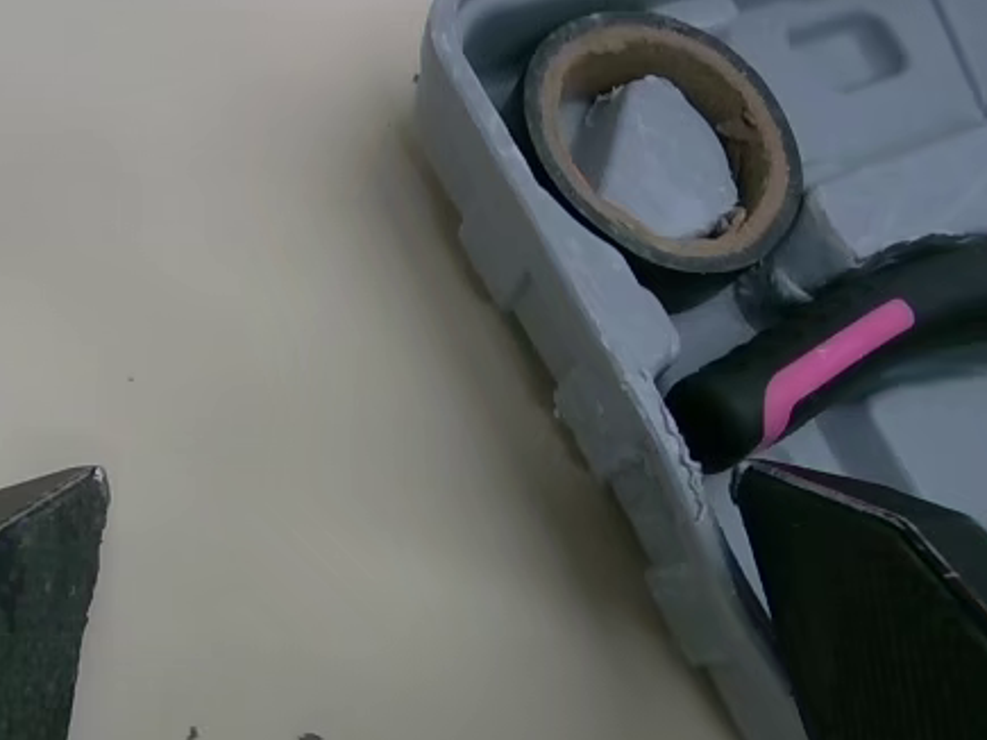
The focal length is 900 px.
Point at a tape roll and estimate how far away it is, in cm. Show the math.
Pixel: (659, 141)
Endpoints: (542, 46), (785, 233)
Span in the image = sqrt((785 - 542)**2 + (233 - 46)**2) = 307 px
Physical span ~ 4.0 cm
Distance = focal length * physical span / span in the image = 900 * 4.0 / 307 = 11.7 cm
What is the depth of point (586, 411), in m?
0.105
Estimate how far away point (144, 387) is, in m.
0.104
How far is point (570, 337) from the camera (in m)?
0.102
